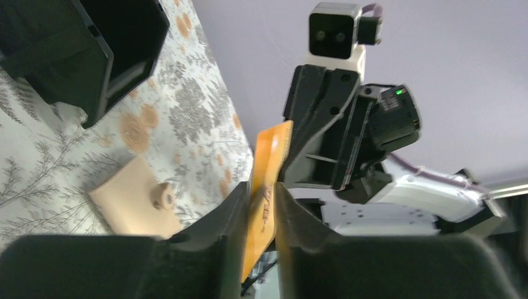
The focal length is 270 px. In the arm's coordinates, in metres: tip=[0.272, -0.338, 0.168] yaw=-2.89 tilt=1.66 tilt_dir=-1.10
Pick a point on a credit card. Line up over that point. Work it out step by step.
Credit card: pixel (264, 194)
Where the gripper would land: (48, 245)
Offset right in the picture ≈ -0.005 m (measured parallel to the ground, though from here the point appears right of the landing spot)
Offset up in the picture ≈ -0.012 m (measured parallel to the ground, though from here the point appears above the landing spot)
Picture right, in the arm's axes = (cos(yaw), sin(yaw)) = (cos(-2.89), sin(-2.89)) = (-0.969, -0.249)
Picture up, in the arm's axes = (-sin(yaw), cos(yaw)) = (0.249, -0.969)
Move = offset right × picture right + offset up × picture up = -0.005 × (-0.969, -0.249) + (-0.012) × (0.249, -0.969) = (0.002, 0.013) m
Goal = tip + move = (0.272, -0.338) + (0.002, 0.013) = (0.274, -0.325) m
Length of the move = √(0.002² + 0.013²) = 0.013 m
Lined up to begin with (within 0.02 m)? 0.013 < 0.02, so yes
